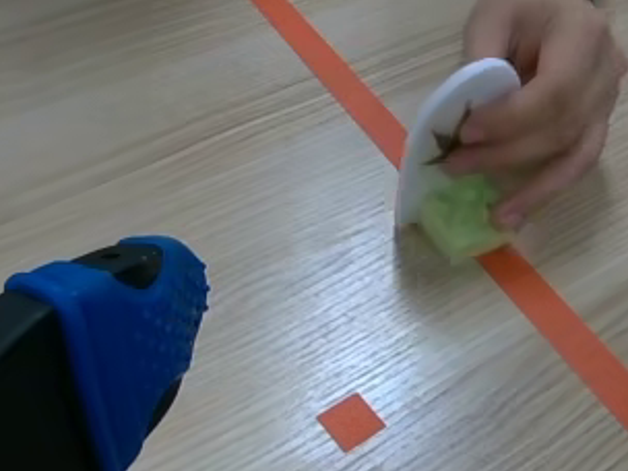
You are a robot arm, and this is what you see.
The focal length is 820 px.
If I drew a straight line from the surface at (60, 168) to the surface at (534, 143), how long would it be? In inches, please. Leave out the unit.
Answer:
9.0
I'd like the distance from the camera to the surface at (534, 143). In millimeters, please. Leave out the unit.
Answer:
346
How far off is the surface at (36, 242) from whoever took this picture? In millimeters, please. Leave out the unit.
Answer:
389
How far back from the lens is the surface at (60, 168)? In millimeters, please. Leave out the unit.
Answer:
416
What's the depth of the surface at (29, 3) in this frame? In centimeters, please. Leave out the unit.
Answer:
49.7
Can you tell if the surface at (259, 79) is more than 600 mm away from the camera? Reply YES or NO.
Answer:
NO
